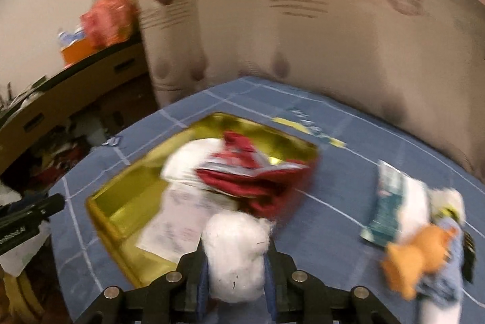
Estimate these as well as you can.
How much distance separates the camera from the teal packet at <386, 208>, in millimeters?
The camera is 188 millimeters from the teal packet at <386, 208>.
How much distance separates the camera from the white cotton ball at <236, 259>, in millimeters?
The camera is 89 millimeters from the white cotton ball at <236, 259>.
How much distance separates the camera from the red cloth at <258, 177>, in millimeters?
The camera is 193 millimeters from the red cloth at <258, 177>.
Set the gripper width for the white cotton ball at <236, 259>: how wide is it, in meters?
0.028 meters
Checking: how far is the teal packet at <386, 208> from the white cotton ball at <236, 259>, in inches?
Estimated: 7.7 inches.
